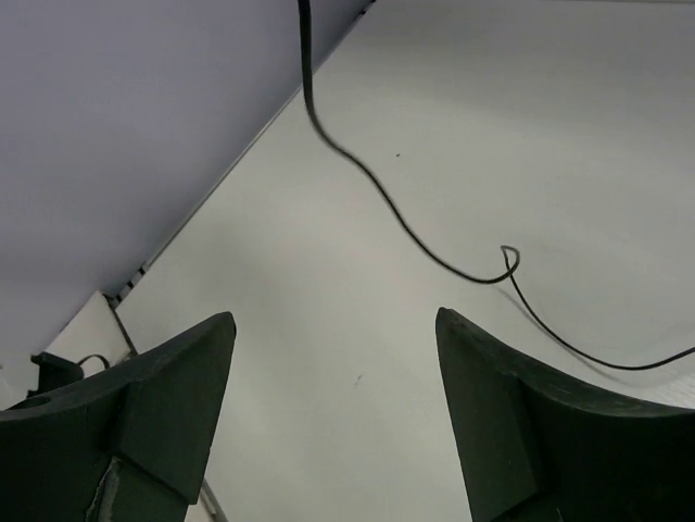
farther one between point 391,76 and point 670,56 = point 391,76
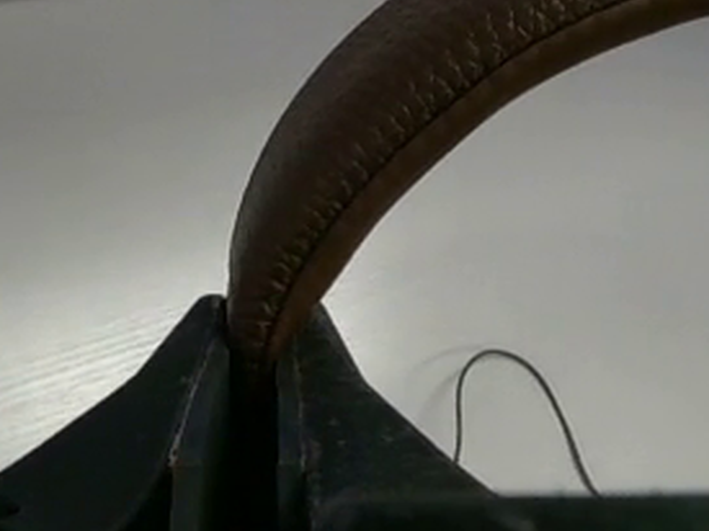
farther one between point 380,243 and the brown headband near 501,34 = point 380,243
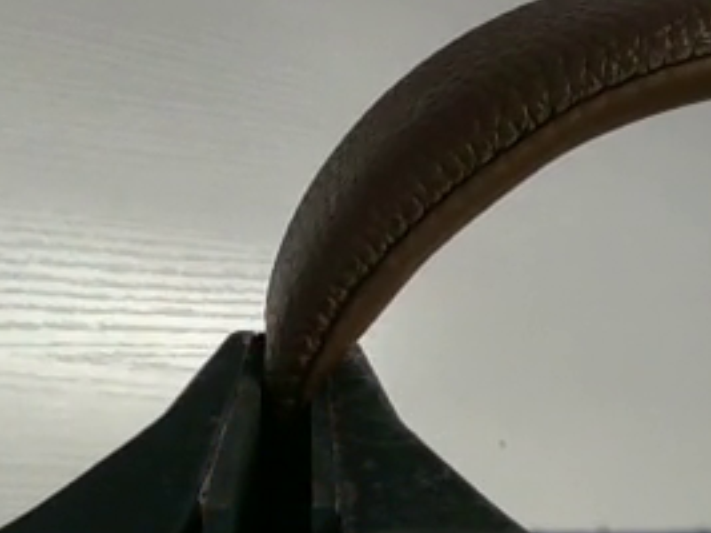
farther one between point 105,251 and the brown headband near 592,67 = point 105,251
